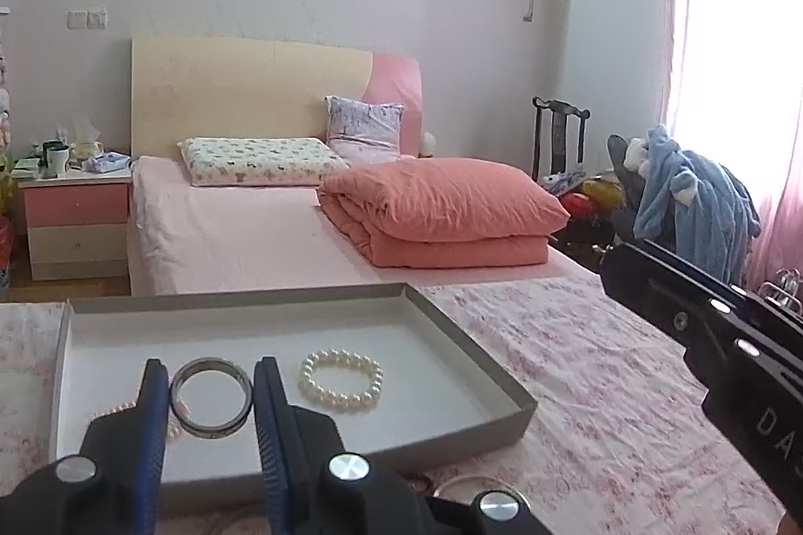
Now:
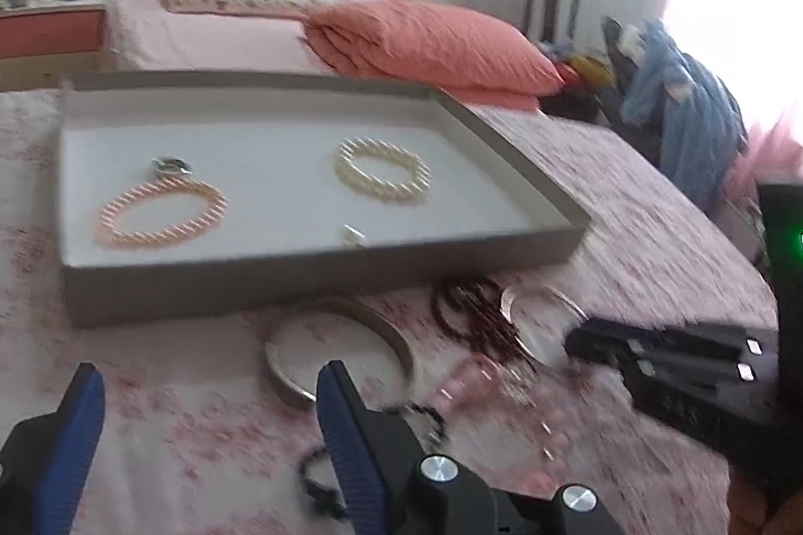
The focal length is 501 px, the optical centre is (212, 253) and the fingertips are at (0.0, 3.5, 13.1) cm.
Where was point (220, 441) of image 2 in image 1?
out of view
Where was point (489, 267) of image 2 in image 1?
[426, 465]
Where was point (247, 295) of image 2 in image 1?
[199, 503]
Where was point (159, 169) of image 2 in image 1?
[143, 387]
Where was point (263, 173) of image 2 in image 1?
[231, 391]
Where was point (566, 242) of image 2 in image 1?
[513, 426]
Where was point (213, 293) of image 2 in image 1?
[164, 505]
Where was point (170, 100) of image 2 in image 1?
[160, 320]
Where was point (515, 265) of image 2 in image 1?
[454, 458]
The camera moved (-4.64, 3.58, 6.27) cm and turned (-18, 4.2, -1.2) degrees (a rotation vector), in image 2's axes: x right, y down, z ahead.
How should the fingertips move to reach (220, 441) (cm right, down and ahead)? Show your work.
In image 1: out of view, so can't triangulate
Estimated depth ≈ 17.1 cm
Right of the camera ≈ 0.3 cm
Down from the camera ≈ 6.8 cm
Offset = (right, down, depth) - fingertips = (0.3, 6.8, 17.1) - (0.0, 3.5, 13.1) = (0.3, 3.3, 4.0) cm
Would the fingertips close on that exact spot? no
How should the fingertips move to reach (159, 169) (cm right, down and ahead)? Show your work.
In image 1: (143, 387)
Lens distortion: too large to triangulate
Estimated depth ≈ 29.0 cm
Right of the camera = (x - centre x) * depth / focal length = (159 - 212) * 29.0 / 501 = -3.1 cm
Down from the camera = (y - centre y) * depth / focal length = (169 - 253) * 29.0 / 501 = -4.9 cm
Offset = (right, down, depth) - fingertips = (-3.1, -4.9, 29.0) - (0.0, 3.5, 13.1) = (-3.1, -8.4, 15.9) cm
Would the fingertips close on that exact spot? no
